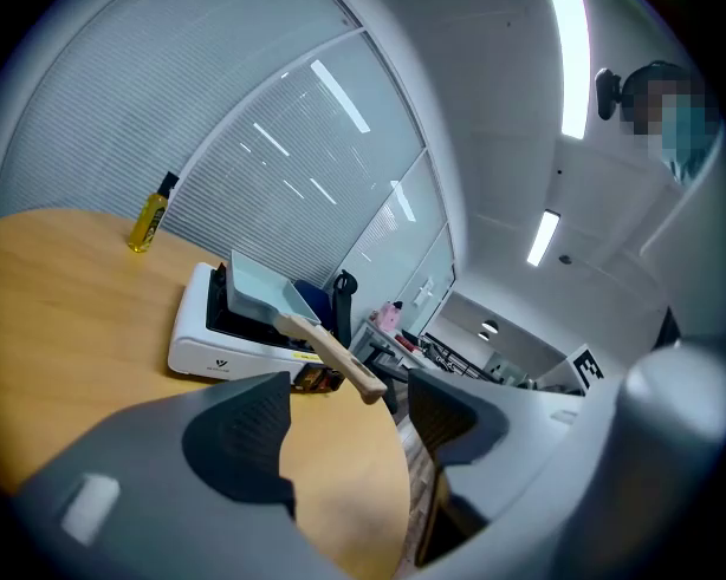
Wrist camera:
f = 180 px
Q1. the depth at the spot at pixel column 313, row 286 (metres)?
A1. Looks like 1.22 m.

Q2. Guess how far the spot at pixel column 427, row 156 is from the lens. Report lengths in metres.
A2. Roughly 1.41 m.

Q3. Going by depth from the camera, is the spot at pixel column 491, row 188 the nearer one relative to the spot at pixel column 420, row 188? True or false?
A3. false

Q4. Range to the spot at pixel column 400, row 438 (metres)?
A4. The camera is 0.34 m from the spot at pixel column 400, row 438.

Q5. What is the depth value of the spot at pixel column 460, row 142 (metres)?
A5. It's 1.61 m away.

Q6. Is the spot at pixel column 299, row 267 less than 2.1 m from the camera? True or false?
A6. true

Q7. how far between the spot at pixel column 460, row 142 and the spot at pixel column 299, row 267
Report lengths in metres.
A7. Roughly 2.31 m.

